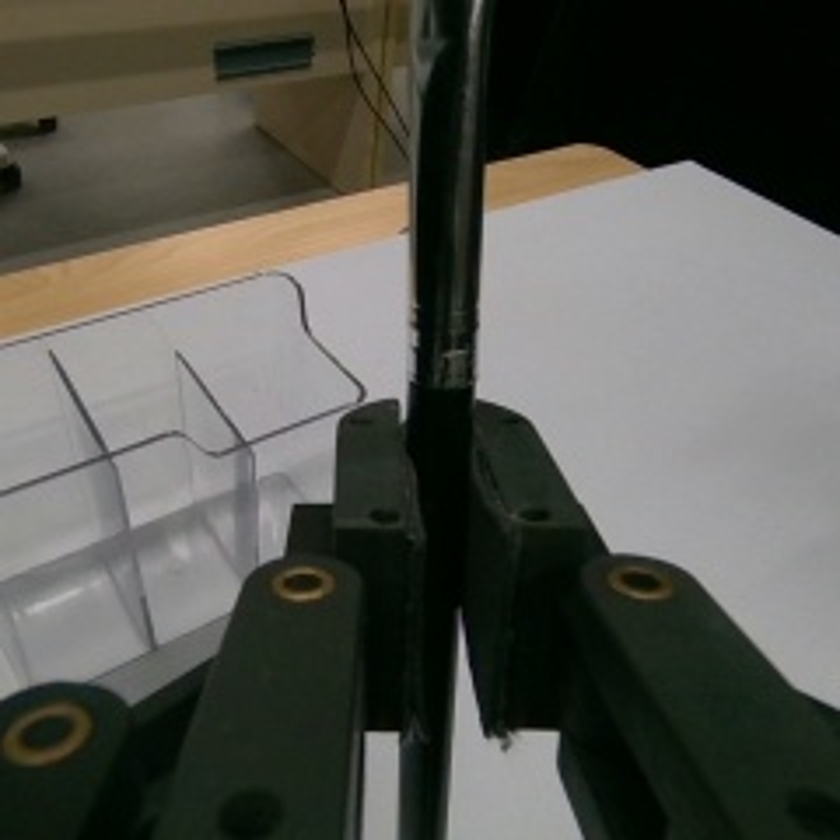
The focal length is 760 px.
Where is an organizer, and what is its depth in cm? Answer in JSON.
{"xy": [99, 502], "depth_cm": 20.6}
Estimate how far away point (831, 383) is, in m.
0.412
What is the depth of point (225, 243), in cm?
51.5
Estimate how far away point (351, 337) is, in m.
0.411
